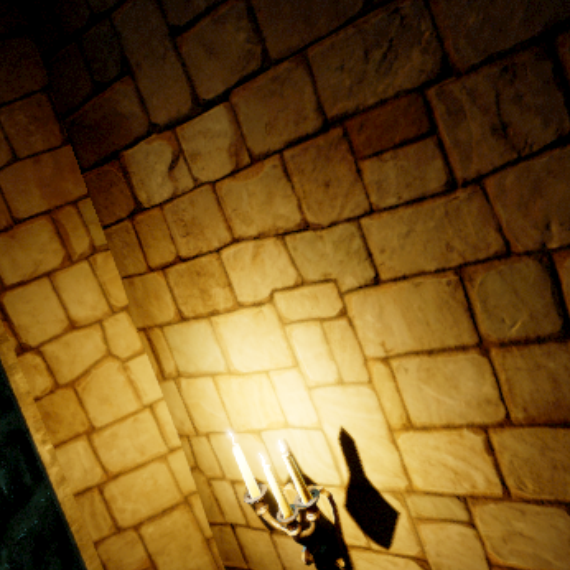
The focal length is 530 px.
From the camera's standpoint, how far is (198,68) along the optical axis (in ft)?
7.64

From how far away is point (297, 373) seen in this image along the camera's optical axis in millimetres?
2691

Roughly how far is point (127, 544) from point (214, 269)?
78.0 inches

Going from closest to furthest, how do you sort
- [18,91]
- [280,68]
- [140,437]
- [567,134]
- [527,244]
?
[567,134] < [527,244] < [280,68] < [18,91] < [140,437]

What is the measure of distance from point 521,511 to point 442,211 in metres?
1.28

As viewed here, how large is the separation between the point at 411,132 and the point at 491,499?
1.57 meters

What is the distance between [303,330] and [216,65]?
1.30 metres

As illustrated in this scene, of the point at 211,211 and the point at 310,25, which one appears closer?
the point at 310,25

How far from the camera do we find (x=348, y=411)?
103 inches

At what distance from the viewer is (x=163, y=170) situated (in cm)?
268

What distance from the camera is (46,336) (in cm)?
316

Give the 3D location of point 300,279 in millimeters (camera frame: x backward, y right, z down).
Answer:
(-2467, 67, -40)

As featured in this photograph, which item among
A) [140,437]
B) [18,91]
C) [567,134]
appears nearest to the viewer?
[567,134]

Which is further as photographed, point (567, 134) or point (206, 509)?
point (206, 509)

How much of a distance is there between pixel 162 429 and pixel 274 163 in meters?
1.95

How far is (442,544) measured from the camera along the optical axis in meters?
2.59

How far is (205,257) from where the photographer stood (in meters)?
2.74

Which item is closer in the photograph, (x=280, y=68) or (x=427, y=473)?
(x=280, y=68)

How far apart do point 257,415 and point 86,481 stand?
4.19 feet

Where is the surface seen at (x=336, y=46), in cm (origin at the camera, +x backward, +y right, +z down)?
(-197, 20, -93)

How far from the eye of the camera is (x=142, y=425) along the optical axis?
3378mm

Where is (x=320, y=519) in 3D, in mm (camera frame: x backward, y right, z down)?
(-2918, 176, 1212)

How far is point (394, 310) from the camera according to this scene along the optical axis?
2268 millimetres
